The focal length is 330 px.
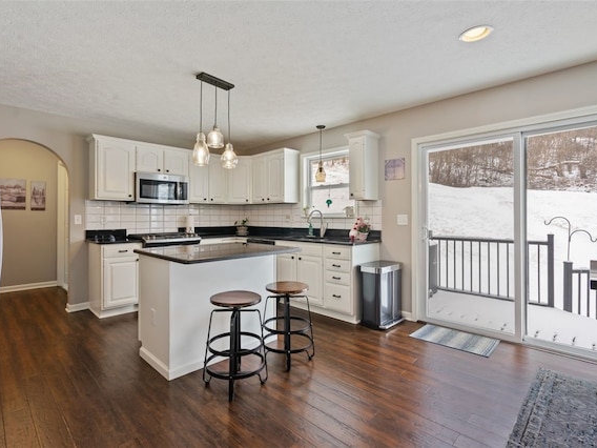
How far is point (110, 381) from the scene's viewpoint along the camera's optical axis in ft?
7.70

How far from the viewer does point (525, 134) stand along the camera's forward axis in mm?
3197

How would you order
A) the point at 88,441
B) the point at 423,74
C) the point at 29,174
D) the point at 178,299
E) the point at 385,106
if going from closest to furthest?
the point at 88,441 → the point at 178,299 → the point at 423,74 → the point at 385,106 → the point at 29,174

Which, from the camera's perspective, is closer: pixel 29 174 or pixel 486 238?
pixel 486 238

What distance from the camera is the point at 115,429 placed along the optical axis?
1822 mm

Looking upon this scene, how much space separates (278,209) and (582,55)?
3954 mm

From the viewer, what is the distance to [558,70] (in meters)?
2.95

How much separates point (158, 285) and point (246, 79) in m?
1.98

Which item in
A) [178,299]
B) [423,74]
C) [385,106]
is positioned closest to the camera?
[178,299]

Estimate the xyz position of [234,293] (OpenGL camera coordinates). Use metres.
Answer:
(-0.48, -0.53, -2.47)

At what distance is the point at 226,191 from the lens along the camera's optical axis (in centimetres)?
553

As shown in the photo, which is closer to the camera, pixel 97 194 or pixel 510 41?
pixel 510 41

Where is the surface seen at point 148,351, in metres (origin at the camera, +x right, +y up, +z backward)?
(-1.25, -1.07, -2.70)

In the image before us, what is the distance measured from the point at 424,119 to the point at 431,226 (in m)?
1.22

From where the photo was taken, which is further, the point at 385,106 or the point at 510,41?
the point at 385,106

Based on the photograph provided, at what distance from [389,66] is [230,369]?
271cm

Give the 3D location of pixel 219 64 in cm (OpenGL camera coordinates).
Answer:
(-67, 133, -272)

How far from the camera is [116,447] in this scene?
168 centimetres

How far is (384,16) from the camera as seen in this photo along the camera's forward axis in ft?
6.96

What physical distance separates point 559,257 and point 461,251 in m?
1.01

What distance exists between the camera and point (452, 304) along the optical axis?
4.10 metres

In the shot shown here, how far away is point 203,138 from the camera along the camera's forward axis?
2.75 meters

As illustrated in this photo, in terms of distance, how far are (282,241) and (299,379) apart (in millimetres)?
2242
